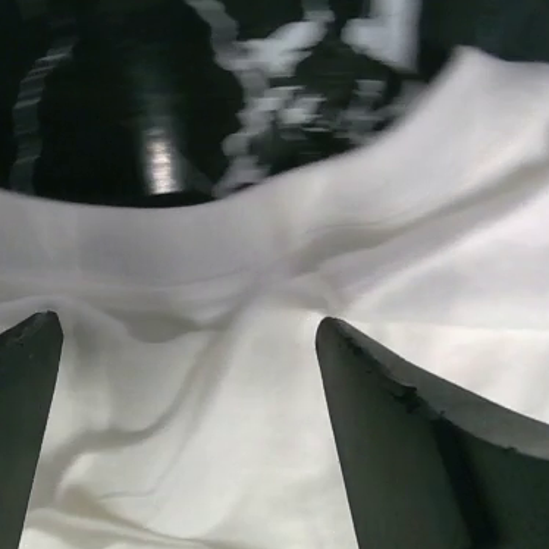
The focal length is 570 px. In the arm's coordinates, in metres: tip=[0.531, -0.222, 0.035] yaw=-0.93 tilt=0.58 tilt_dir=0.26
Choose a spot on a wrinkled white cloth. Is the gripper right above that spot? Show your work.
Wrinkled white cloth: at (209, 338)
Spot straight below the gripper: (181, 314)
Error right in the picture ≈ 0.008 m
Error up in the picture ≈ -0.007 m
Picture right, in the arm's axes = (cos(yaw), sin(yaw)) = (cos(-0.93), sin(-0.93)) = (0.598, -0.802)
Picture up, in the arm's axes = (-sin(yaw), cos(yaw)) = (0.802, 0.598)
Move = error right × picture right + error up × picture up = 0.008 × (0.598, -0.802) + (-0.007) × (0.802, 0.598) = (-0.001, -0.011) m
New position = tip + move = (0.531, -0.222) + (-0.001, -0.011) = (0.530, -0.233) m
Length of the move = √((-0.001)² + (-0.011)²) = 0.011 m
Lined up (within 0.02 m)? 0.011 < 0.02, so yes
